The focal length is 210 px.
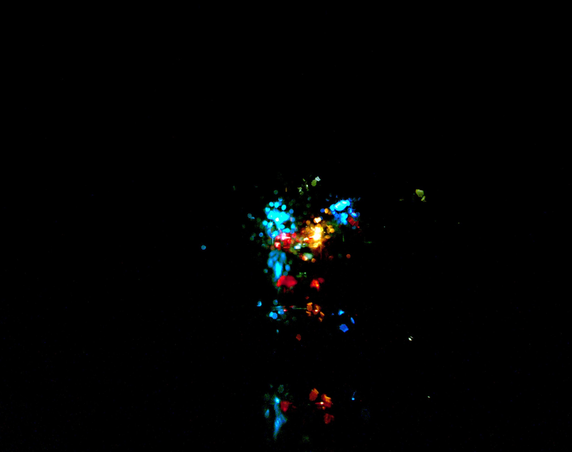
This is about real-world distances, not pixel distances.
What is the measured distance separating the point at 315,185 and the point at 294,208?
6031mm

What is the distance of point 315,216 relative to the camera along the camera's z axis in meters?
41.2

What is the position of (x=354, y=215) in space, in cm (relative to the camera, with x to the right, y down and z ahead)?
(1413, -197, 4671)

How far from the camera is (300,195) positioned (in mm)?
41593

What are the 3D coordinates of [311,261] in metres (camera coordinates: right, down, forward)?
(0.93, 1.55, 9.08)

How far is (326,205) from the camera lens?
40.6 m

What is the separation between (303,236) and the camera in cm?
927

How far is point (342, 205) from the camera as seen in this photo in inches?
1584

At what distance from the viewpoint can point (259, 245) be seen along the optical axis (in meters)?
17.8

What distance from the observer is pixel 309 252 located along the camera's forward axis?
9.17m

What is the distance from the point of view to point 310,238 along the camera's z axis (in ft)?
30.3

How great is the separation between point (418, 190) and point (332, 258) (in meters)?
4.25

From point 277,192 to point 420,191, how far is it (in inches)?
1451

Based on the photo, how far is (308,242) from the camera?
30.1 ft

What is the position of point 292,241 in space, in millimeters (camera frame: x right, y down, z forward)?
(107, 717, 9282)
